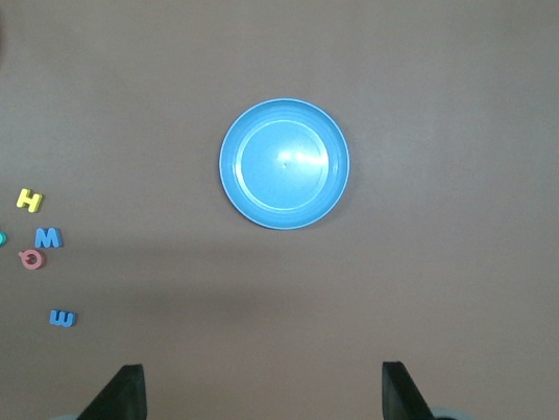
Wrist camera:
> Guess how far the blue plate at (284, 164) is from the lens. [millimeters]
roughly 639 millimeters
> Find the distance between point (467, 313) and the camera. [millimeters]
roughly 643 millimeters
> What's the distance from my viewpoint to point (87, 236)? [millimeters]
roughly 658 millimeters
